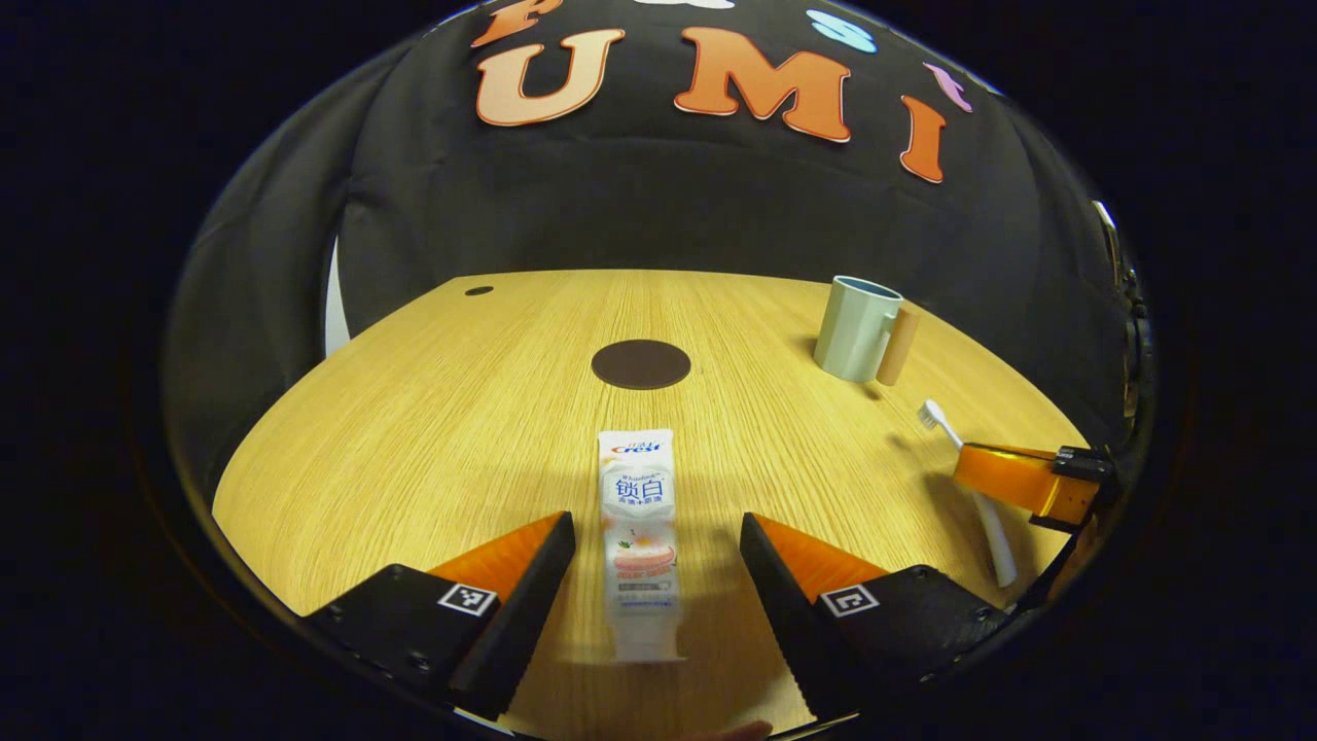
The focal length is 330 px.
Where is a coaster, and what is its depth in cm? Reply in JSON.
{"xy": [639, 363], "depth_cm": 33.2}
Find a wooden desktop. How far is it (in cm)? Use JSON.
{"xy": [432, 431], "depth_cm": 22.0}
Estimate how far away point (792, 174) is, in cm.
52.1
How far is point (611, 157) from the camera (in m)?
0.500
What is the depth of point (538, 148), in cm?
46.8
